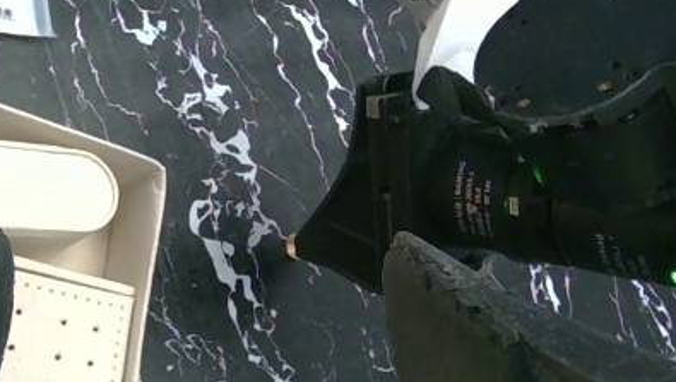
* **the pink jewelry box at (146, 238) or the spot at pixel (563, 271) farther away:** the spot at pixel (563, 271)
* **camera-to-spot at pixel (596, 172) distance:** 24.0 cm
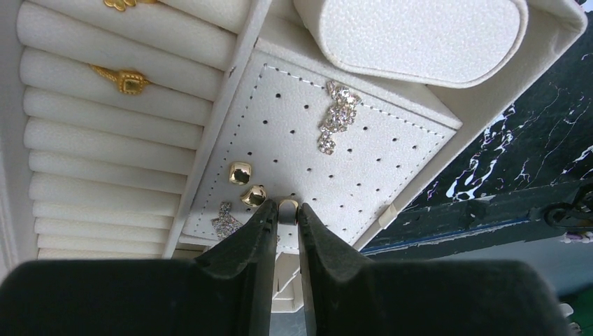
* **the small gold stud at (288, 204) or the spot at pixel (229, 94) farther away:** the small gold stud at (288, 204)
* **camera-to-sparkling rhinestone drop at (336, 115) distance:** 11.6 cm
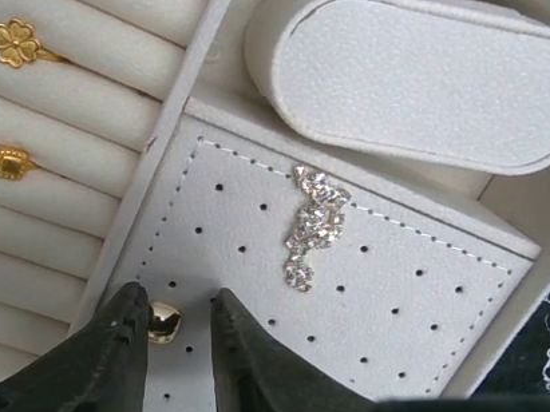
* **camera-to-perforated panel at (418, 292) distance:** 15.6 cm
